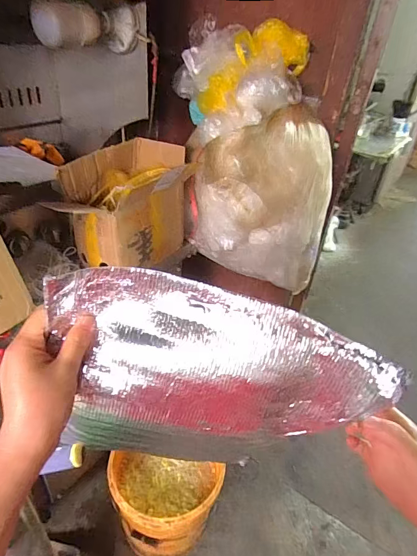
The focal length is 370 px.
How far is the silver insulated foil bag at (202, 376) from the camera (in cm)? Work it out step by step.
Edge pixels: (50, 342), (406, 383)
Real size ≈ 29.8 cm
Size in pixels = √((406 - 50)² + (383 - 342)²) = 358 px
Depth = focal length × real size / size in pixels = 370 × 29.8 / 358 = 30.8 cm
